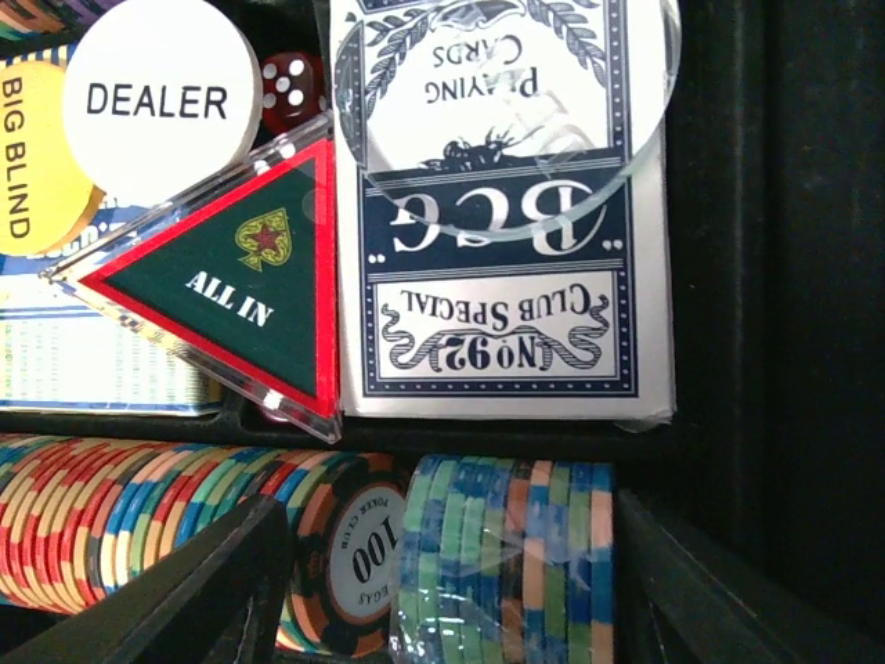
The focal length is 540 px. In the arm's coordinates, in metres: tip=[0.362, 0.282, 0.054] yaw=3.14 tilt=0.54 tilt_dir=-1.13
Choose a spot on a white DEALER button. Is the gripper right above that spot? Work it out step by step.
White DEALER button: at (161, 89)
Spot straight below the gripper: (448, 526)
Gap right in the image ≈ -0.065 m
Gap up in the image ≈ 0.088 m
Image right, in the arm's axes = (cos(yaw), sin(yaw)) = (cos(3.14), sin(3.14)) = (-1.000, 0.002)
Image up, in the arm's axes = (-sin(yaw), cos(yaw)) = (-0.002, -1.000)
Move = gap right · image right + gap up · image up = -0.065 · (-1.000, 0.002) + 0.088 · (-0.002, -1.000) = (0.065, -0.088) m
New position = tip + move = (0.362, 0.282) + (0.065, -0.088) = (0.427, 0.194) m
Length of the move = √(0.065² + (-0.088)²) = 0.109 m
Lined up (within 0.02 m)? 0.109 ≥ 0.02, so no
